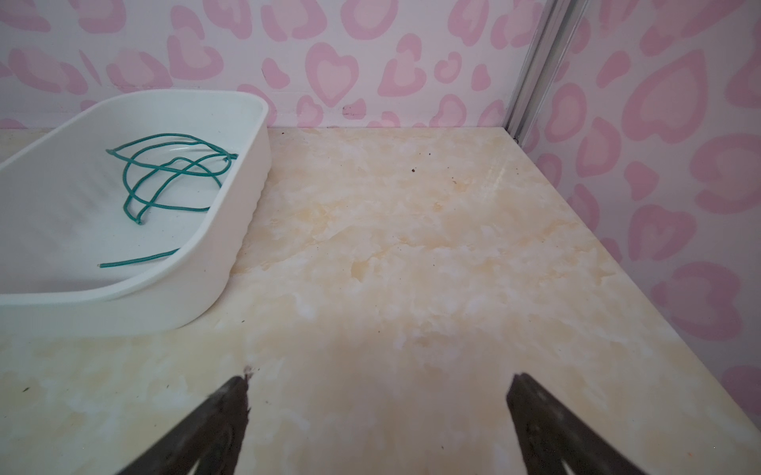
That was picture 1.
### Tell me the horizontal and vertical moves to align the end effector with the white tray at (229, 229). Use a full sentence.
You point straight at the white tray at (229, 229) after moving 106 mm to the left and 5 mm up.

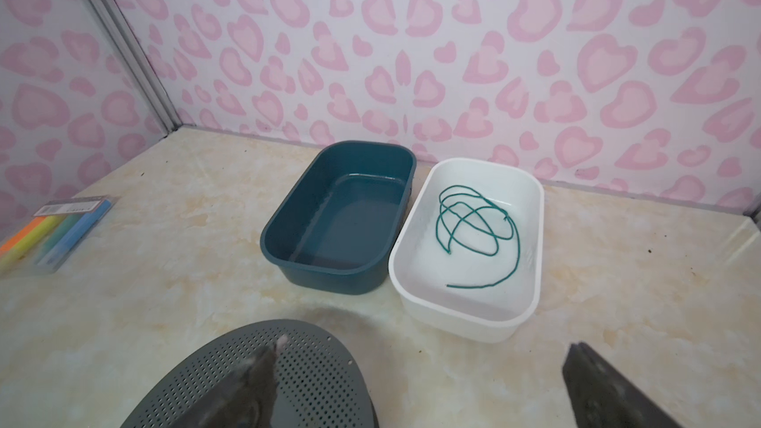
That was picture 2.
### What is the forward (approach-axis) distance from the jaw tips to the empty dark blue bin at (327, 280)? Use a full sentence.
Along where the gripper points, the separation between its tips and the empty dark blue bin at (327, 280) is 205 mm.

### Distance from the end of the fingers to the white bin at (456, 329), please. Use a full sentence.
Measured from the fingertips, the white bin at (456, 329) is 244 mm away.

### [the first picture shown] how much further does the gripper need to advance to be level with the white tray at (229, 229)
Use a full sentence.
Along the gripper's pointing direction, the white tray at (229, 229) lies ahead of the fingertips by 116 mm.

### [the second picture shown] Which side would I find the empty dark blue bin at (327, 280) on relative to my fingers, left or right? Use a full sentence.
To line up with the empty dark blue bin at (327, 280), the gripper must shift left.

